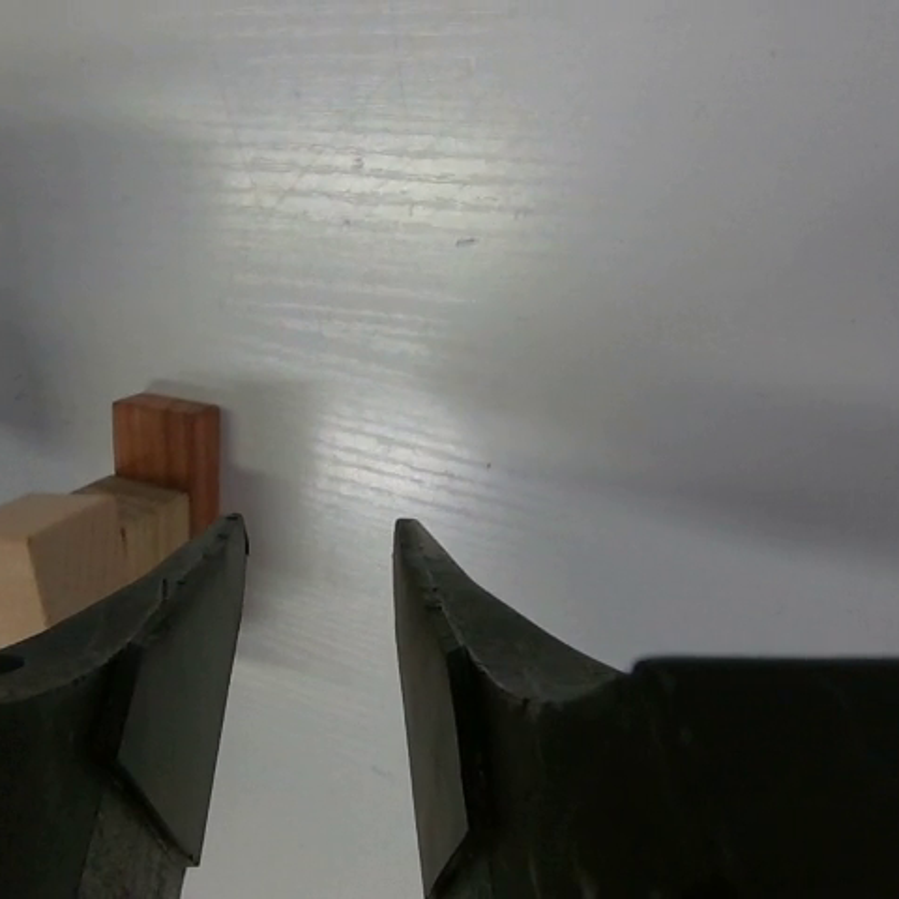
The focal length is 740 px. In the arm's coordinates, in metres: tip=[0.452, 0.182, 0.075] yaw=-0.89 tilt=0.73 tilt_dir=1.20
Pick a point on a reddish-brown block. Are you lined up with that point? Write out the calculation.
Reddish-brown block: pixel (163, 435)
Where the gripper would land if it went straight down: (415, 461)
Error right in the image ≈ -0.072 m
Error up in the image ≈ 0.004 m
Image right, in the arm's axes = (cos(yaw), sin(yaw)) = (cos(-0.89), sin(-0.89)) = (0.629, -0.777)
Image up, in the arm's axes = (-sin(yaw), cos(yaw)) = (0.777, 0.629)
Move = error right × image right + error up × image up = -0.072 × (0.629, -0.777) + 0.004 × (0.777, 0.629) = (-0.042, 0.058) m
Goal = tip + move = (0.452, 0.182) + (-0.042, 0.058) = (0.410, 0.240) m
Length of the move = √((-0.042)² + 0.058²) = 0.072 m
Lined up (within 0.02 m)? 0.072 ≥ 0.02, so no
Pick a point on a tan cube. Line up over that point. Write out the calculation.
Tan cube: pixel (38, 557)
Where the gripper would land if it went straight down: (415, 461)
Error right in the image ≈ -0.064 m
Error up in the image ≈ -0.011 m
Image right, in the arm's axes = (cos(yaw), sin(yaw)) = (cos(-0.89), sin(-0.89)) = (0.629, -0.777)
Image up, in the arm's axes = (-sin(yaw), cos(yaw)) = (0.777, 0.629)
Move = error right × image right + error up × image up = -0.064 × (0.629, -0.777) + (-0.011) × (0.777, 0.629) = (-0.049, 0.043) m
Goal = tip + move = (0.452, 0.182) + (-0.049, 0.043) = (0.403, 0.225) m
Length of the move = √((-0.049)² + 0.043²) = 0.065 m
Lined up to begin with (within 0.02 m)? 0.065 ≥ 0.02, so no
